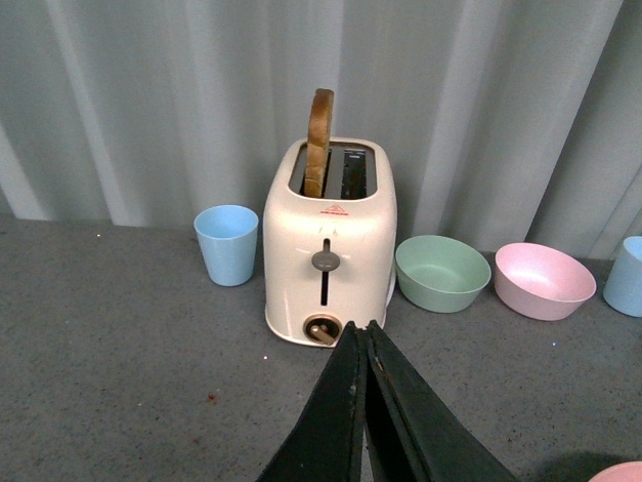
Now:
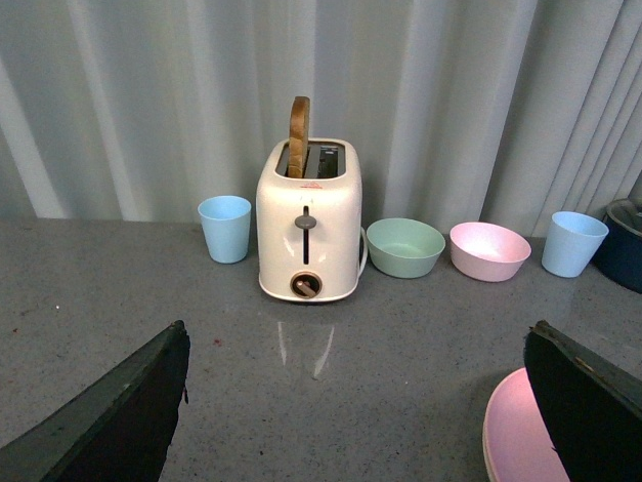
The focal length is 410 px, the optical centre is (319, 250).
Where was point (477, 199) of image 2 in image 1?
[527, 213]
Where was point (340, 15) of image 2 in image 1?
out of view
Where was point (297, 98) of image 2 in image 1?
[318, 92]
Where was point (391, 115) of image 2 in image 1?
[431, 113]
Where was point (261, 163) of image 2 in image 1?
[272, 165]
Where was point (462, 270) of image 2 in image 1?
[508, 303]
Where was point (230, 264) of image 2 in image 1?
[233, 287]
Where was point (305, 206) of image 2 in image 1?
[326, 239]
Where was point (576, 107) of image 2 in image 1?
out of view
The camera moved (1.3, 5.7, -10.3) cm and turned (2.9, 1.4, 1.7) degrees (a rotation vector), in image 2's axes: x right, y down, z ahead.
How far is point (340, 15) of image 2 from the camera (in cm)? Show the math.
Match in image 1: out of view, so can't triangulate
Depth ~ 56.9 cm
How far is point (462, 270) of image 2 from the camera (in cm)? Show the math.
Match in image 1: (508, 303)
Lens distortion: small
With the camera's turn undone = (508, 303) rotated by (-2.9, -1.4, -1.7) degrees = (499, 318)
Shift in y = 318 - 270 = 48 px
Pixels from centre = 318 - 250 = 68 px
Depth = (focal length * move down - pixels from centre * move ahead) / shift = (410 * 5.7 - 68 * (-10.3)) / 48 = (2337 - (-700.4)) / 48 = 3037.4 / 48 = 63.3 cm
